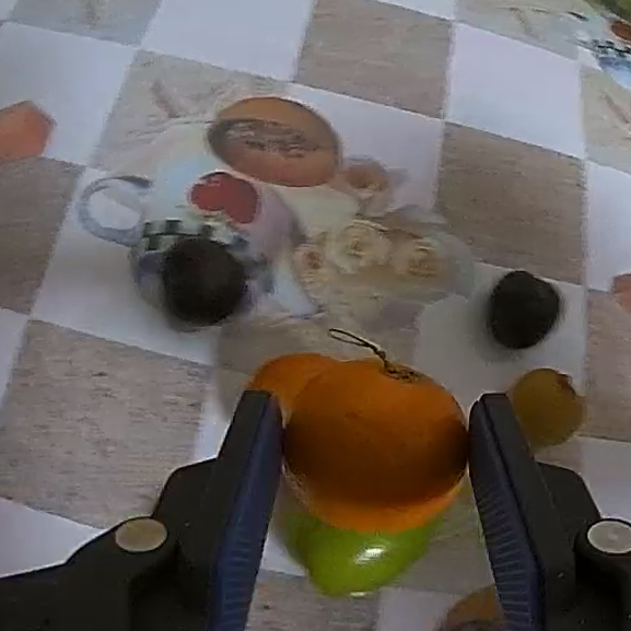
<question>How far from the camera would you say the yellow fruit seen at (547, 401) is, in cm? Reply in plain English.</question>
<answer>Around 21 cm.</answer>
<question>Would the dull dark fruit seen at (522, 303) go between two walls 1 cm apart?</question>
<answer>No</answer>
